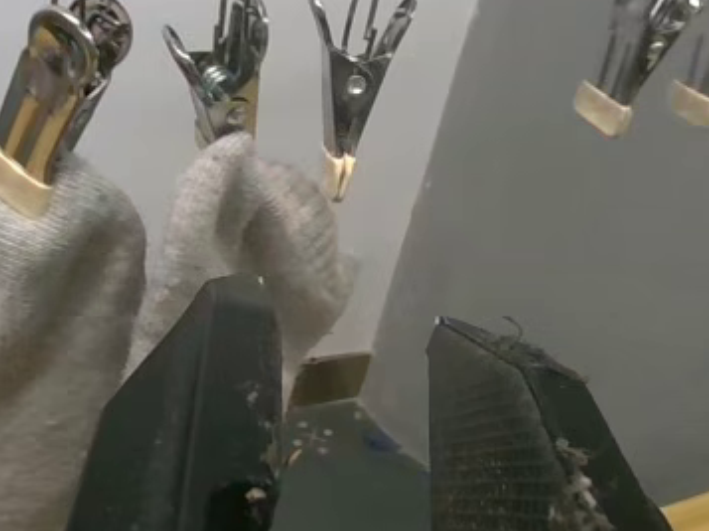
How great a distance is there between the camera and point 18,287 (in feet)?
0.554

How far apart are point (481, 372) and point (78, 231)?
0.111 m

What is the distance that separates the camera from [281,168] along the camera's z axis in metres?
0.187

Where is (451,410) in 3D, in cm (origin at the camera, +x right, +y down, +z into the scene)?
(1.1, 1.7, 9.4)

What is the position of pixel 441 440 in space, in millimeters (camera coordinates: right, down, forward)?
(10, 21, 96)

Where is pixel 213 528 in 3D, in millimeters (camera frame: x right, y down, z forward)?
(-11, 21, 63)

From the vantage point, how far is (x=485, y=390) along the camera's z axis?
0.086 metres

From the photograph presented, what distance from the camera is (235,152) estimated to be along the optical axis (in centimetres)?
16.9

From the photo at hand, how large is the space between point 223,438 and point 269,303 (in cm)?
2.6

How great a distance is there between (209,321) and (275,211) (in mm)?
103

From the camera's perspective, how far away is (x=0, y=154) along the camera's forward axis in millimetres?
157

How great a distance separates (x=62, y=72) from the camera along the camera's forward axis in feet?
0.491

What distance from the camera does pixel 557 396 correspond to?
0.077 metres

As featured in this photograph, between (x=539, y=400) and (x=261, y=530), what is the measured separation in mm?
29

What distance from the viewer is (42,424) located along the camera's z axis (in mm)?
194

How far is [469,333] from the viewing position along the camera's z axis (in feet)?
0.320
